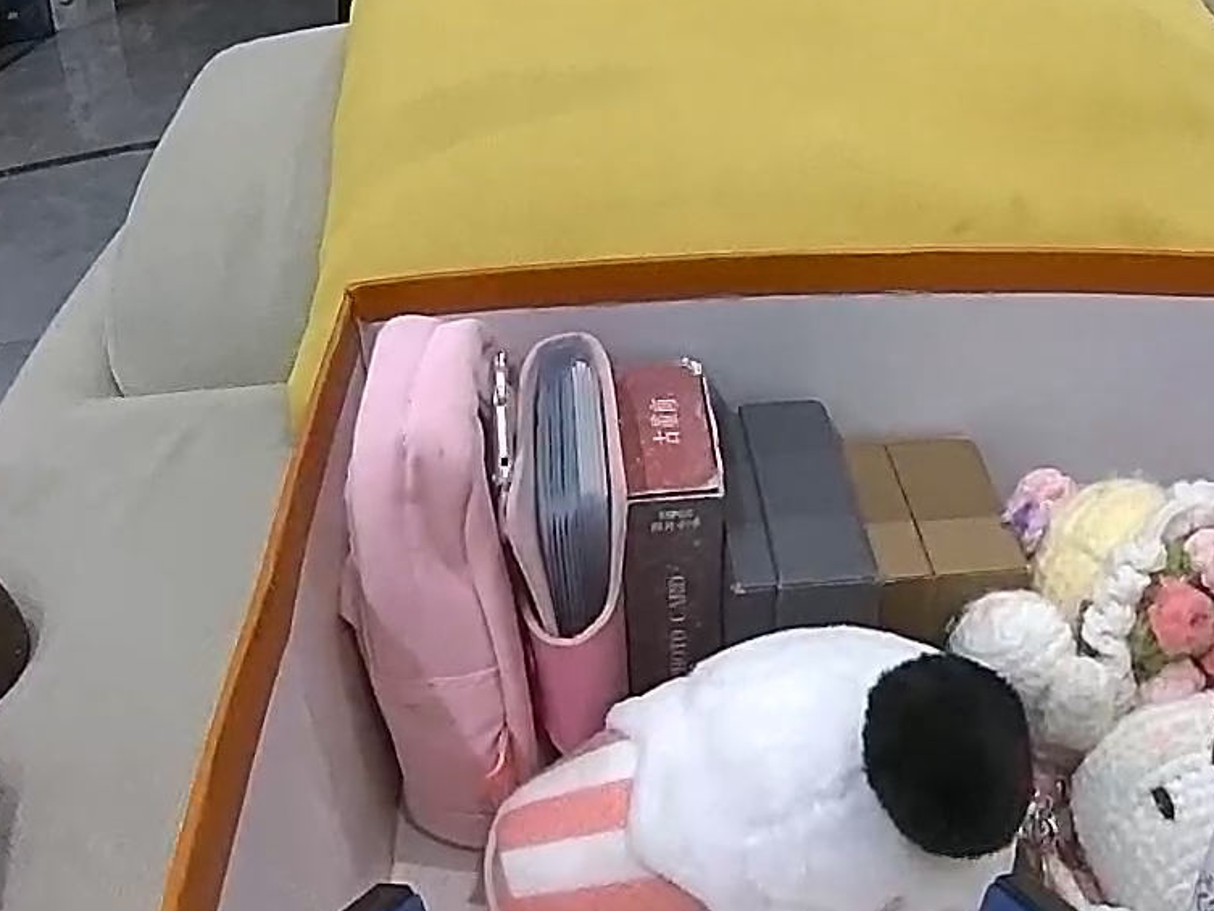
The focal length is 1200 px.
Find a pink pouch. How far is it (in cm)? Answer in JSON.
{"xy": [424, 576], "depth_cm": 21.3}
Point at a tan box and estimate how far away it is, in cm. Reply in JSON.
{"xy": [940, 528], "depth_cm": 27.2}
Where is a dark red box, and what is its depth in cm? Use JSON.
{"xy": [669, 528], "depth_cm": 24.4}
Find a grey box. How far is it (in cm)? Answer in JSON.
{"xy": [795, 519], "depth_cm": 26.0}
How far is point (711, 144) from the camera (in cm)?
40.0
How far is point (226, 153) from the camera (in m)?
0.512
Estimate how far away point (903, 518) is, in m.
0.275
